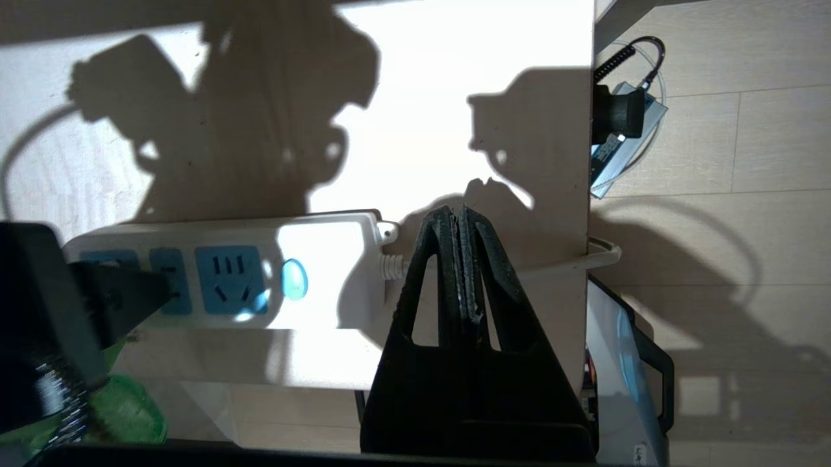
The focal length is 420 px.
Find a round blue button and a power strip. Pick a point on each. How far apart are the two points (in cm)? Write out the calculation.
Round blue button: at (293, 273), depth ≈ 20.5 cm
Power strip: at (263, 273), depth ≈ 20.7 cm
Offset across the image ≈ 1.5 cm
Depth offset = 20.7 - 20.5 = 0.2 cm
Distance = sqrt(offset across the image^2 + depth offset^2) = sqrt(1.5^2 + 0.2^2) = 1.5 cm
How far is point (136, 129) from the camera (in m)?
0.252
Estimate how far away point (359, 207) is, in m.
0.240
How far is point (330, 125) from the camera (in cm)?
23.1
